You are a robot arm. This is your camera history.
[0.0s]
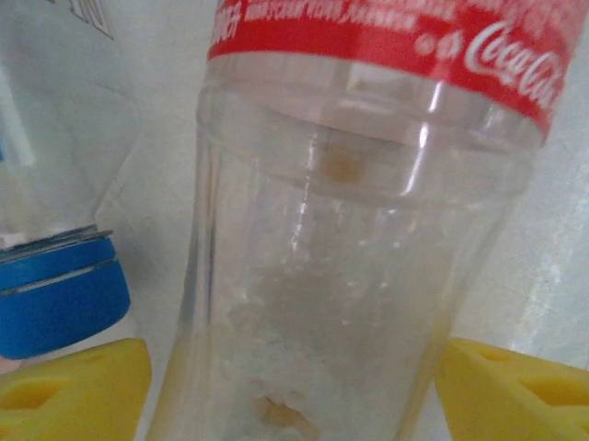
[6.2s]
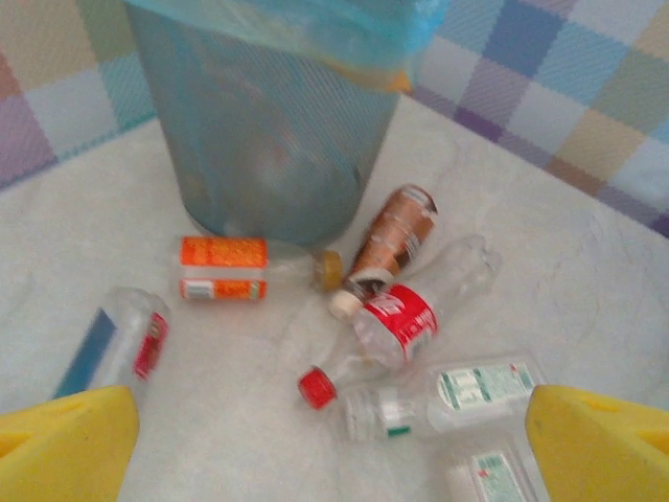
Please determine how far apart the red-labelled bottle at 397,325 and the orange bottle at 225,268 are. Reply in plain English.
Looks like 158 mm.
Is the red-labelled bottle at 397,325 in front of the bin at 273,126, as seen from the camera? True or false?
False
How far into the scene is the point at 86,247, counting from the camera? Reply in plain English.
I'd estimate 421 mm.
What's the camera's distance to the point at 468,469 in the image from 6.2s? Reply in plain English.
291 mm, roughly.
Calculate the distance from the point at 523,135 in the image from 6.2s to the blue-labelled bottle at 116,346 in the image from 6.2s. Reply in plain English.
Roughly 654 mm.
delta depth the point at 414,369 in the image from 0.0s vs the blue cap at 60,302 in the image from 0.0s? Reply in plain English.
Around 36 mm, I think.
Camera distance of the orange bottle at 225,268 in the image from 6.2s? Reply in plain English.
Its depth is about 362 mm.
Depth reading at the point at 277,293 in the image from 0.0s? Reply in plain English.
I'd say 112 mm.
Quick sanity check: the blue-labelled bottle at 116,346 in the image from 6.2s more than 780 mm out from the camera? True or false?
False
